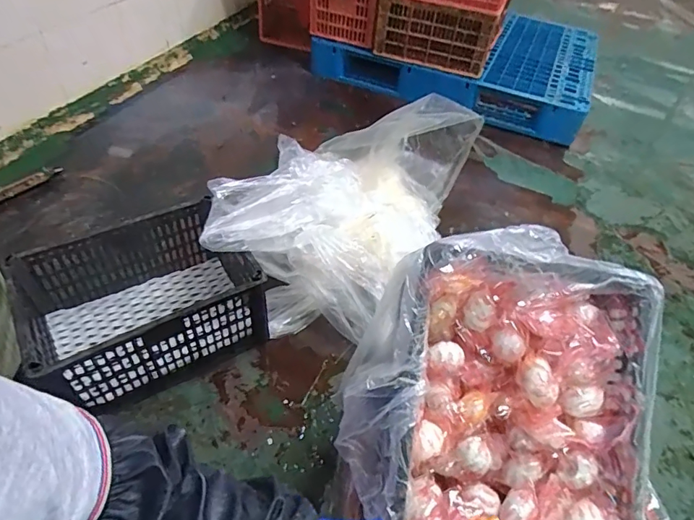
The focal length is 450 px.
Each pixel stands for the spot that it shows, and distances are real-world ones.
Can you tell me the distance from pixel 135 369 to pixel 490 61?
1759 millimetres

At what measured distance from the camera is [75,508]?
10.51 inches

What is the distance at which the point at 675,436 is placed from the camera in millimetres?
1011

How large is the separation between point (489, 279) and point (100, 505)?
52.9 centimetres

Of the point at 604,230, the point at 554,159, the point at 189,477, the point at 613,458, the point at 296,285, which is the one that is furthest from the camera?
the point at 554,159

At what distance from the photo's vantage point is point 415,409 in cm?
55.9

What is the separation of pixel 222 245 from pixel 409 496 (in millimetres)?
600

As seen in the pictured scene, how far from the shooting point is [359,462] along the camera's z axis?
0.62 meters

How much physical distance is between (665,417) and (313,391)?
2.662ft

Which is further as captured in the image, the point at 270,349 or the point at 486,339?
the point at 270,349

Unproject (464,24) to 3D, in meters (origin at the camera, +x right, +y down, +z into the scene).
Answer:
(0.427, -0.859, 1.644)

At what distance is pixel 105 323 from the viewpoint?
1073 mm

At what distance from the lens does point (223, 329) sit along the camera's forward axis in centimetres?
97.8

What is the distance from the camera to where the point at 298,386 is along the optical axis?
1041mm

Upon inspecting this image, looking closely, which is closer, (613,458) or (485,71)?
(613,458)

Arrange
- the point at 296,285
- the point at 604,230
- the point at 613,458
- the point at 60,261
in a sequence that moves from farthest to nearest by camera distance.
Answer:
the point at 604,230, the point at 296,285, the point at 60,261, the point at 613,458

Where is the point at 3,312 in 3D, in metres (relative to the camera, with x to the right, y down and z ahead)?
(-0.659, 0.101, 0.866)

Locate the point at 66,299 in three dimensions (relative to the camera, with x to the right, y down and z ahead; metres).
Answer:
(-0.632, 0.089, 1.016)

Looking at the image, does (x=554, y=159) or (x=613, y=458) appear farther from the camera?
(x=554, y=159)

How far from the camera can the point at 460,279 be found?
22.98 inches

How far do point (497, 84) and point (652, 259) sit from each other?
87.6cm

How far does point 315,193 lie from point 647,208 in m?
1.18

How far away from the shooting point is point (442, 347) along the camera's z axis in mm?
619
